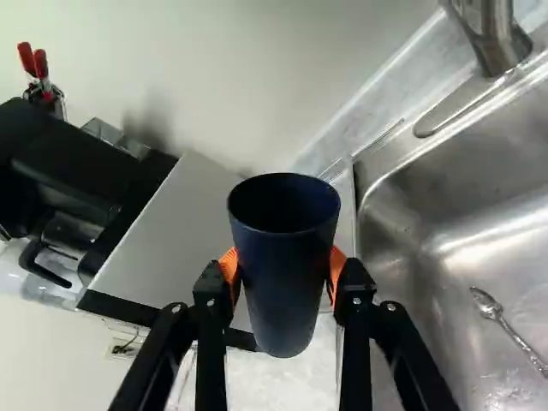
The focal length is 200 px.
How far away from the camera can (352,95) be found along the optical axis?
1.337 feet

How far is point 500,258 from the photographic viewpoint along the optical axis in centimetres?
32.9

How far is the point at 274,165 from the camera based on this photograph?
581 millimetres

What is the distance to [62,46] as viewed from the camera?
1.381ft

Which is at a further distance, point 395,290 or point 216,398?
point 395,290

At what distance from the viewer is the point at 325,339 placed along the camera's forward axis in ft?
0.991

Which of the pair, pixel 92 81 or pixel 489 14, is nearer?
pixel 489 14

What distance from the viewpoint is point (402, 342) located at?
0.100 m

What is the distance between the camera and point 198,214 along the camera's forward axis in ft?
1.397

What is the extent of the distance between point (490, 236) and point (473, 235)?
0.073 feet

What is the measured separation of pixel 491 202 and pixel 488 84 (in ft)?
0.635

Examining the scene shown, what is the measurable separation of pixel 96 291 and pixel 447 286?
1.852ft

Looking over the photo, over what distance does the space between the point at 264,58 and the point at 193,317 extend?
446 mm

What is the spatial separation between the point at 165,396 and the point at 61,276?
23.23 inches

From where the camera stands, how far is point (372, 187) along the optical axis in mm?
379

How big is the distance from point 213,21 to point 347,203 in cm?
40.6

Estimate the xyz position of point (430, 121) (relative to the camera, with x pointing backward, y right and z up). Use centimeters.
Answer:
(-32.4, 23.7, 14.7)

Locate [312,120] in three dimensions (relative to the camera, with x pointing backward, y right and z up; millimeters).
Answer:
(-465, 69, 212)

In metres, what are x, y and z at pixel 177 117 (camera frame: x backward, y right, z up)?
(-0.513, -0.262, 0.241)

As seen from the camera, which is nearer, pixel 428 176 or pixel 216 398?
pixel 216 398

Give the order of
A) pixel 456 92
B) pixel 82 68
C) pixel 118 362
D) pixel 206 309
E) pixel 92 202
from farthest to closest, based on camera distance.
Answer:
1. pixel 118 362
2. pixel 82 68
3. pixel 92 202
4. pixel 456 92
5. pixel 206 309

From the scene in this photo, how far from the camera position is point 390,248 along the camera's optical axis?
0.373 meters

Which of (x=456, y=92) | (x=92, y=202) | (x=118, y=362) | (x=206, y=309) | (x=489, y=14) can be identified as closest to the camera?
(x=206, y=309)
